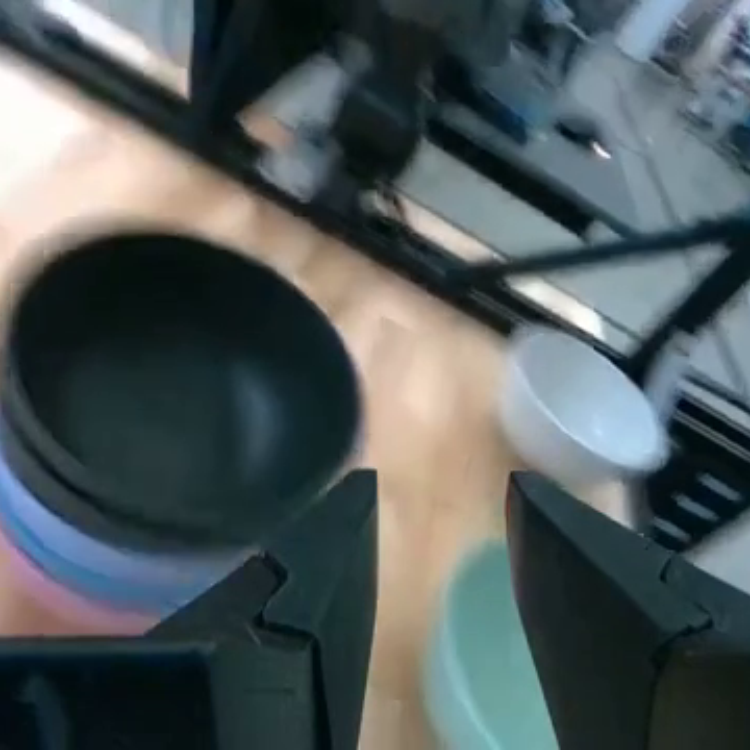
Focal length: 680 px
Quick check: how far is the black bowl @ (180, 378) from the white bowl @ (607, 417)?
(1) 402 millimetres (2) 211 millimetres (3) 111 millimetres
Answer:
1
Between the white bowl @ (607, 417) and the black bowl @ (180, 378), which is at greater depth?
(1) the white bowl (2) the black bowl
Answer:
1
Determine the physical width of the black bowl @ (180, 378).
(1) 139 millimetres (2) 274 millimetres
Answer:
1
